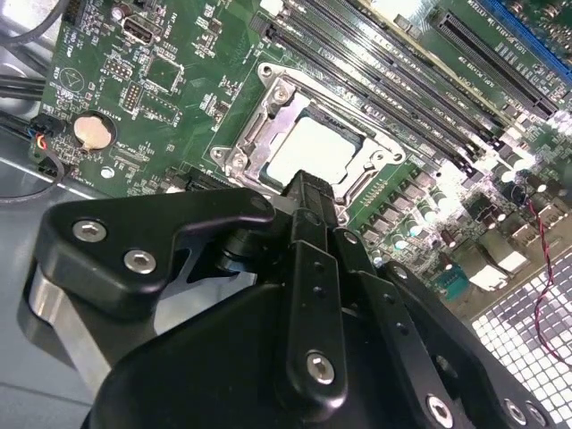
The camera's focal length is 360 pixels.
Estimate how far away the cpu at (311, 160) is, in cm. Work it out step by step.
Physical size ≈ 4.3 cm
Edges: (284, 142), (341, 179)
Apparent size = sqrt((341 - 284)^2 + (179 - 142)^2) = 68 px
Distance from the camera = focal length * physical size / apparent size = 360 * 4.3 / 68 = 22.8 cm
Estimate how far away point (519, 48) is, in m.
0.187
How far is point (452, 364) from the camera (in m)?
0.097
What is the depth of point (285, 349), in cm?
6.7
